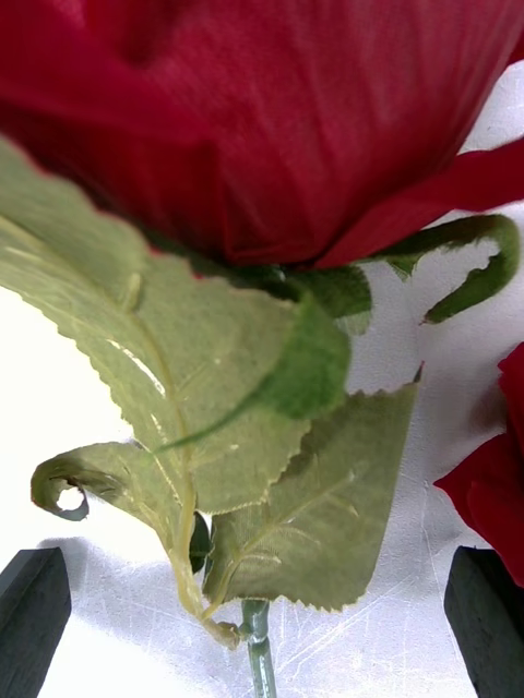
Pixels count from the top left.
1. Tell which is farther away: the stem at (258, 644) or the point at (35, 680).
the stem at (258, 644)
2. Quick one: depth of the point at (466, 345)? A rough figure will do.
approximately 96 millimetres
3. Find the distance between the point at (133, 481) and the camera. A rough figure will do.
approximately 92 millimetres
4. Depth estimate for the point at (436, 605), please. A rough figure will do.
approximately 115 millimetres
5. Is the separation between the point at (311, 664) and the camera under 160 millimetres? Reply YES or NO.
YES
